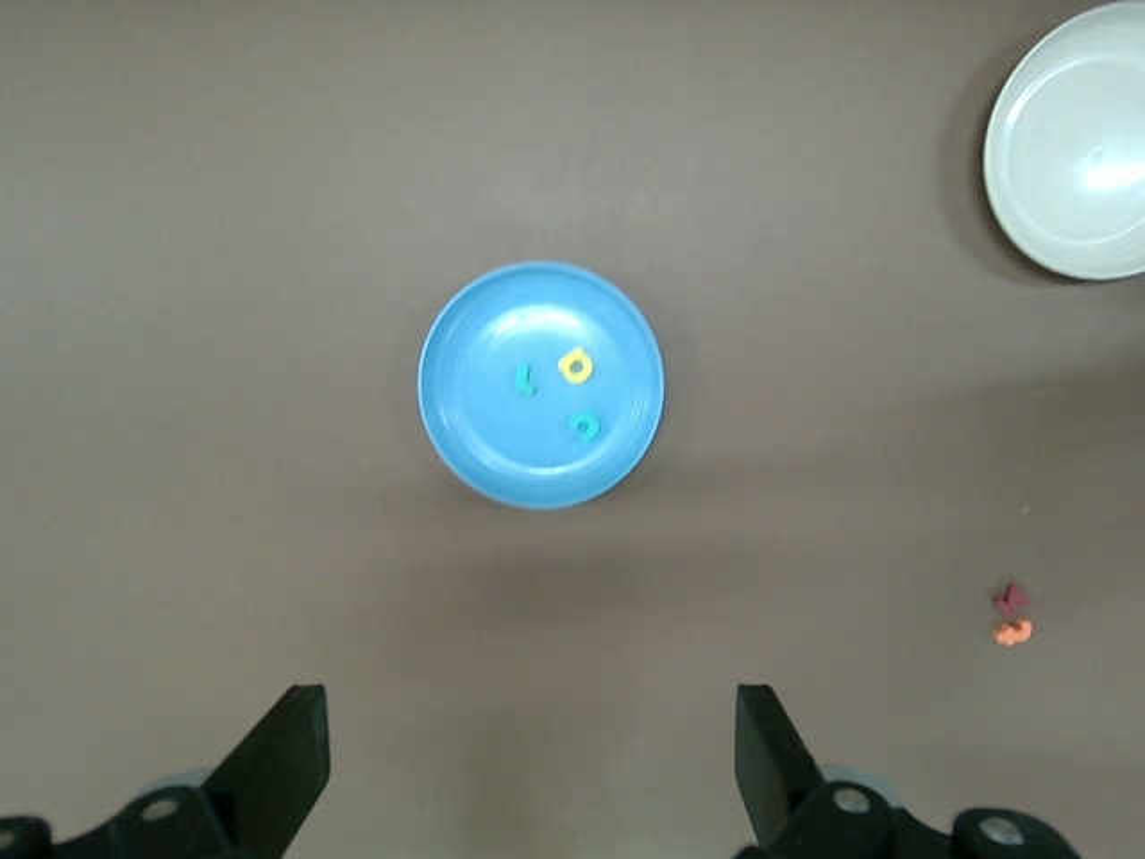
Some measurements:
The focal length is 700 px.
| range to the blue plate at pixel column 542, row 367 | 572 millimeters. |
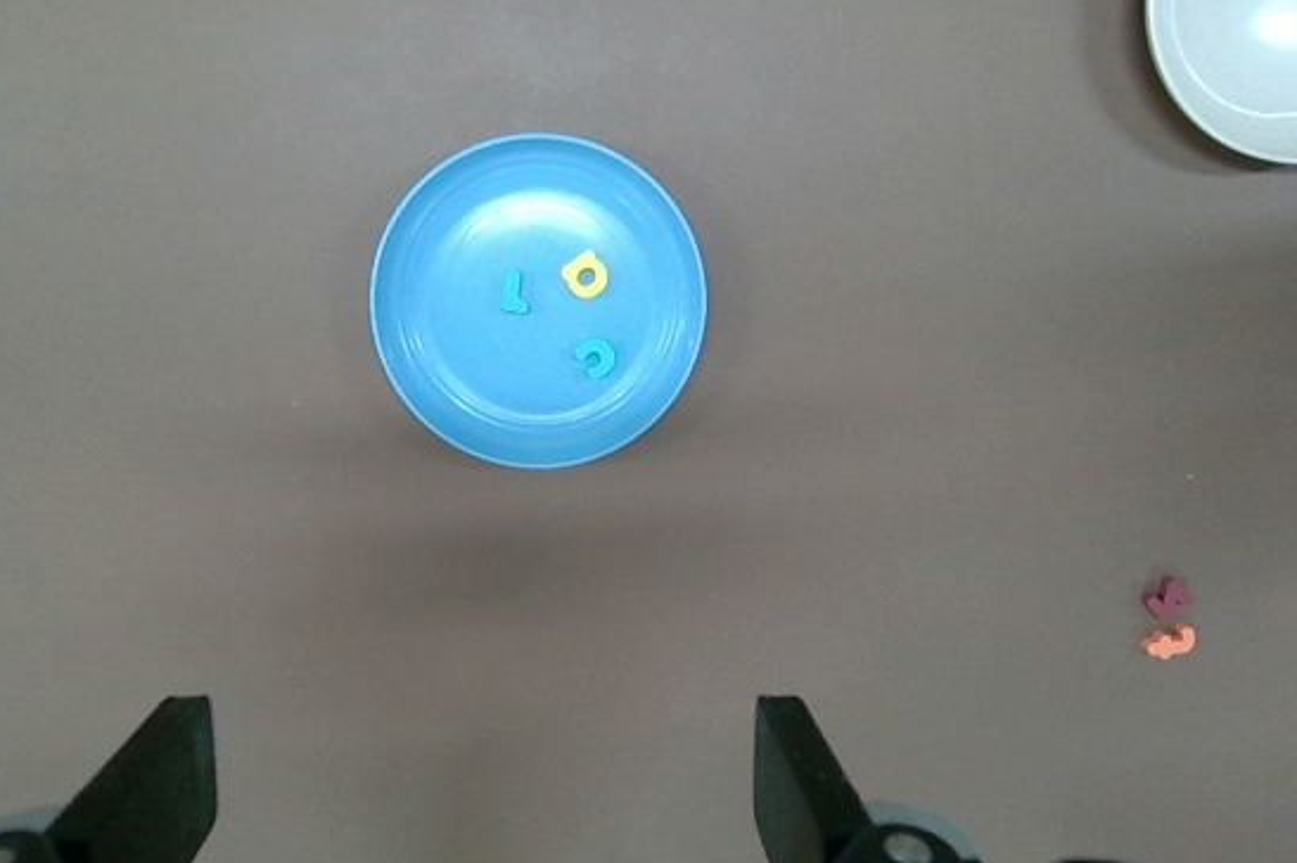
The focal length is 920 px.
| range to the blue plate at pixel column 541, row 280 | 556 millimeters. |
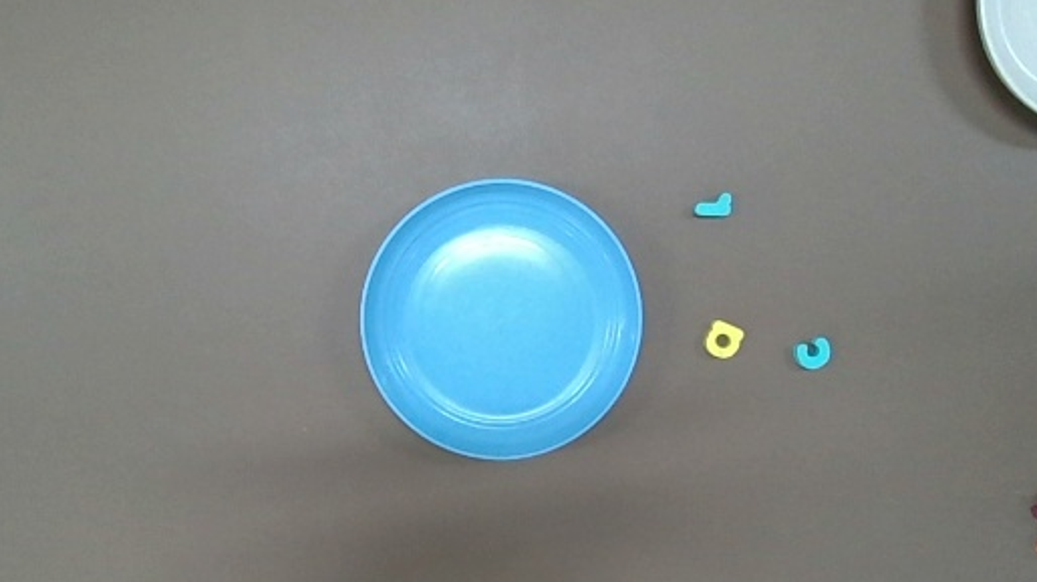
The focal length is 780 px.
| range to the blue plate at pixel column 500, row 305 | 563 millimeters. |
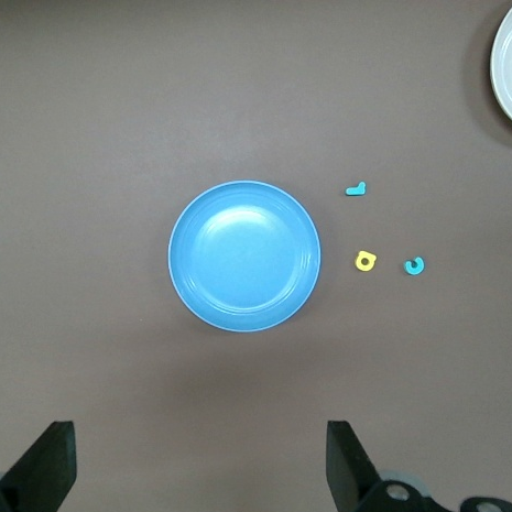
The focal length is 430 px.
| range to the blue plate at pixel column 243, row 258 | 572 millimeters. |
